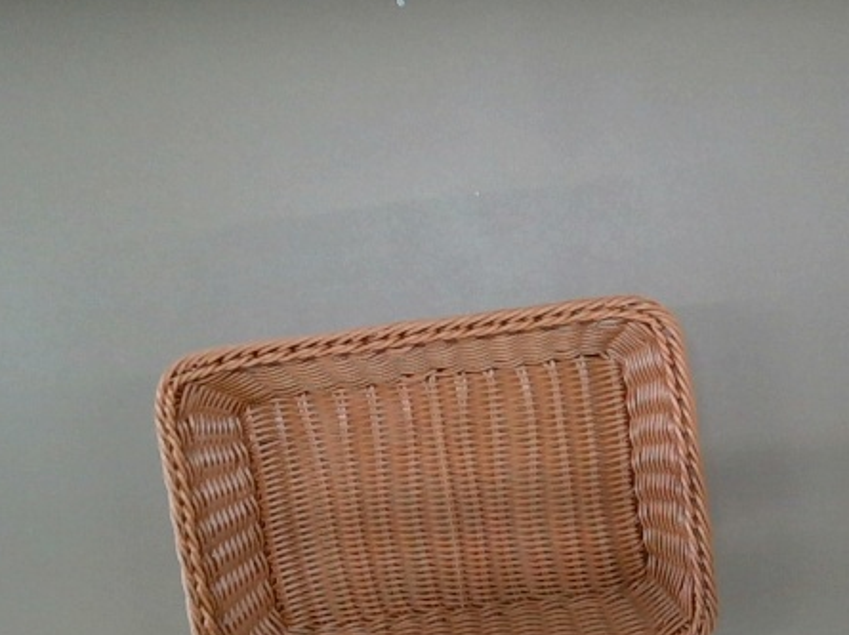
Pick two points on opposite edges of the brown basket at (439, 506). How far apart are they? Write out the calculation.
Real span ≈ 33.7 cm
Edges: (178, 540), (699, 472)
Span in pixels = √((699 - 178)² + (540 - 472)²) = 525 px
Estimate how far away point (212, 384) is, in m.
0.483
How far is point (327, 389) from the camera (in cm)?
52.3
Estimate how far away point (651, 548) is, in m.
0.526
